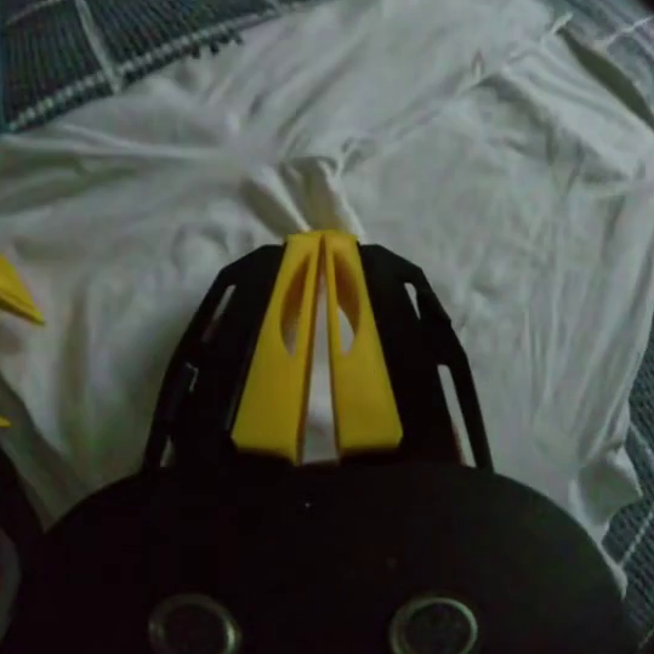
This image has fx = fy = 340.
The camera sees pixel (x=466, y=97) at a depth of 262 mm.
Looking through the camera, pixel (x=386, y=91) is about 247 mm away.
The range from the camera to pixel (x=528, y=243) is 246 mm.
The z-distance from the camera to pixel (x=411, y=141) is 242 mm.
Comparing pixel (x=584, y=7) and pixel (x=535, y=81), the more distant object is pixel (x=584, y=7).
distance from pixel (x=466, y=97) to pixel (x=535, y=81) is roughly 133 mm
